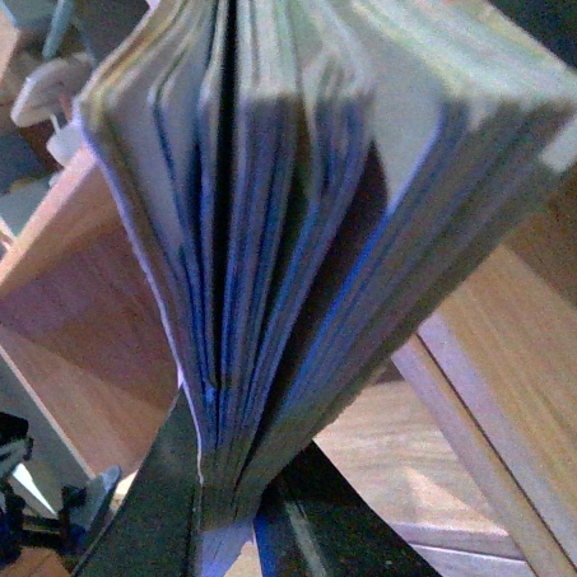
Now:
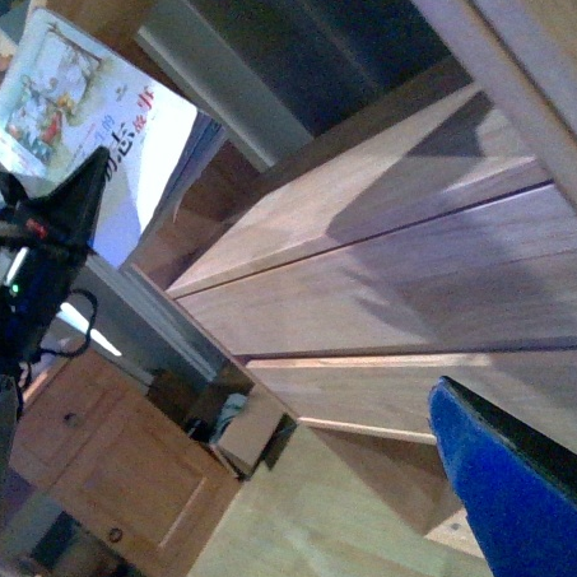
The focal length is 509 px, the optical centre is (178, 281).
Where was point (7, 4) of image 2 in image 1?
[8, 184]
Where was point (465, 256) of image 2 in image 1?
out of view
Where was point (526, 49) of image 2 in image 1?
[506, 447]
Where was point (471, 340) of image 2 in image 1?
out of view
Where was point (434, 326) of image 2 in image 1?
out of view
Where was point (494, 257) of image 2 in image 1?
out of view
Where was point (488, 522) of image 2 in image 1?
on the gripper
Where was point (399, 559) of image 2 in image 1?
out of view
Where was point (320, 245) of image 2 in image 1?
hidden
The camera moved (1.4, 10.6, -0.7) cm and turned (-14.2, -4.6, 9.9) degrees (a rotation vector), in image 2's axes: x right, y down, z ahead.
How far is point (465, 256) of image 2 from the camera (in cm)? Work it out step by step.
In image 1: out of view, so can't triangulate
Depth by eye ≈ 37.7 cm
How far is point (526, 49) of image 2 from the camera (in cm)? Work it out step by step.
In image 1: (506, 447)
Lens distortion: small
Without the rotation = (506, 447) rotated by (14.2, 4.6, -9.9) degrees = (568, 259)
Parallax in y = 259 - 49 = 210 px
Pixels from centre = 259 - 281 = -22 px
Depth = (focal length × move down - pixels from centre × move ahead) / parallax = (509 × 10.6 - (-22) × (-0.7)) / 210 = (5395.4 - 15.4) / 210 = 5380 / 210 = 25.6 cm
